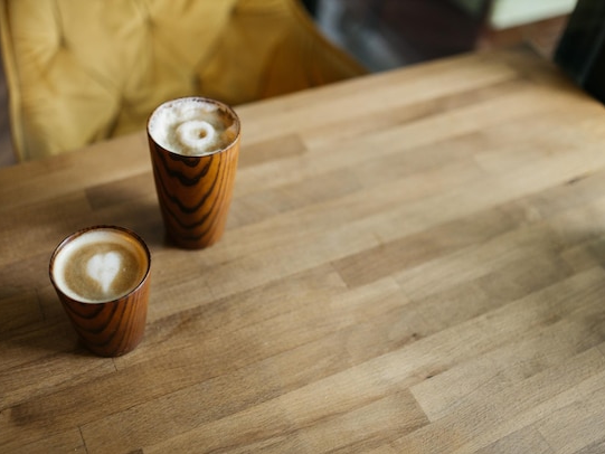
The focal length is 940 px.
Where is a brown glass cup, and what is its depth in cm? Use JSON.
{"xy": [195, 182], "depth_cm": 79.6}
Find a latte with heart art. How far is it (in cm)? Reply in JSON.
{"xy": [100, 266], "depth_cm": 75.5}
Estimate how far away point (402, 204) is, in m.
0.929
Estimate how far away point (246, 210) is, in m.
0.911
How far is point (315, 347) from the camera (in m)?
0.811
